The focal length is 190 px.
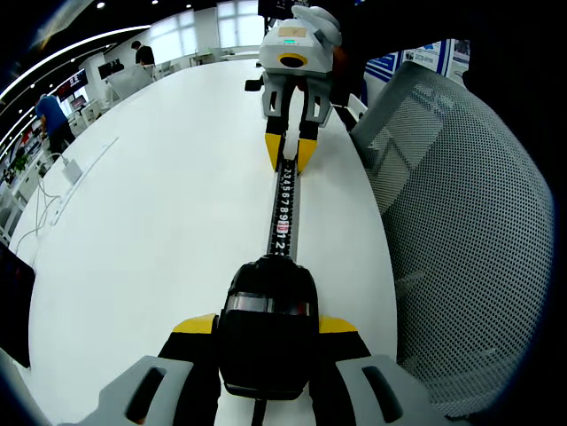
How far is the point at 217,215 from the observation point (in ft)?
0.650

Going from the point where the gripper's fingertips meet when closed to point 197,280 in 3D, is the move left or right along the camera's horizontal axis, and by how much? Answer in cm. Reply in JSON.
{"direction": "left", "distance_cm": 7.3}

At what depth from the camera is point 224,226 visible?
19.0 cm

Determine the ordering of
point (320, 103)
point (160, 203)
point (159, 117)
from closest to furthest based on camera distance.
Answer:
point (320, 103) < point (160, 203) < point (159, 117)

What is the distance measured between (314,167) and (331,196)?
0.181ft

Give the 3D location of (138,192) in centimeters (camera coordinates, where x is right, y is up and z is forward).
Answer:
(-19.5, 4.6, 22.0)

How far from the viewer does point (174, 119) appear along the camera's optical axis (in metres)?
0.357

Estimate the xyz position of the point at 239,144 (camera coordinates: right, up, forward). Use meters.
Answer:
(-0.055, 0.126, 0.277)

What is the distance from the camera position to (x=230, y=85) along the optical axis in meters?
0.509

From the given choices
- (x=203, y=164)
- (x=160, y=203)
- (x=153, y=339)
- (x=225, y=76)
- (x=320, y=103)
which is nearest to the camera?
(x=153, y=339)

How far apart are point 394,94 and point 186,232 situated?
401 mm

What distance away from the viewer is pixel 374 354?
11.9 centimetres

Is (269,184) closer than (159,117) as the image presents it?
Yes

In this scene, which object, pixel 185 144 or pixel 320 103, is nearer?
pixel 320 103

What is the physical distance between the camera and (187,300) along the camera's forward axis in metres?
0.146

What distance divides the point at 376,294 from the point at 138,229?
0.267 metres

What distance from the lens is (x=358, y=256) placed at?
17.4 centimetres

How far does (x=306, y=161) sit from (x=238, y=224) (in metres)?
0.112

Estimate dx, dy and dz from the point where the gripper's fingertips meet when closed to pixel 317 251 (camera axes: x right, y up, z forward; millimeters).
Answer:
(38, 33, 61)

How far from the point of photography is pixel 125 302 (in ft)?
0.446

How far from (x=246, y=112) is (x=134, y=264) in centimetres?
35.6

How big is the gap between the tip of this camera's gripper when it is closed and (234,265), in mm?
68

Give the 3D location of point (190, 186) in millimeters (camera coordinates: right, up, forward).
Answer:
(-106, 48, 223)

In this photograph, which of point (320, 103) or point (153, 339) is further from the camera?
point (320, 103)

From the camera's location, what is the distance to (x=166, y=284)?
0.499 ft

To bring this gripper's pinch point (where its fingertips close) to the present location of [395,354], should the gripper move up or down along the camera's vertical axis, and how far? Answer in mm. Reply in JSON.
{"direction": "down", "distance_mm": 60}

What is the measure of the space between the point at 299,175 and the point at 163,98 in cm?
64.6
